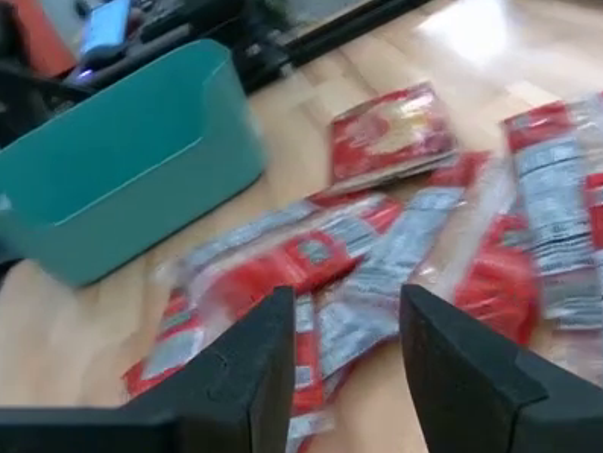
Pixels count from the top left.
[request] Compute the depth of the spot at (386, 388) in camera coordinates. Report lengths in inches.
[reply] around 10.3 in
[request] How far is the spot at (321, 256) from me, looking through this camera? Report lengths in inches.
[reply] around 12.8 in
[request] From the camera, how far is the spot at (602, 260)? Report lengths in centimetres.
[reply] around 19.7 cm
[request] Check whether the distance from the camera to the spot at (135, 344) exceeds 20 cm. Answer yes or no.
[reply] yes
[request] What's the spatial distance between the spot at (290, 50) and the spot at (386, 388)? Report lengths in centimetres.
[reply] around 58.7 cm
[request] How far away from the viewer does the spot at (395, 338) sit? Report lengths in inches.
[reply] around 11.2 in
